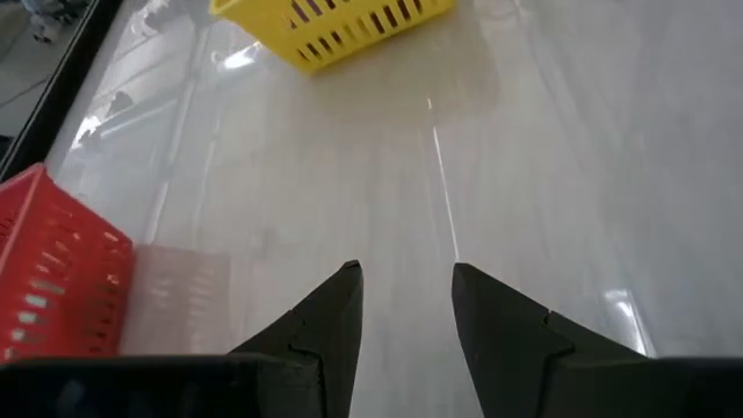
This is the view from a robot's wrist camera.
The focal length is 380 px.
Is the yellow basket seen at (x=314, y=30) inside 30 cm of the manipulator's finger tips? Reply YES or NO.
=> YES
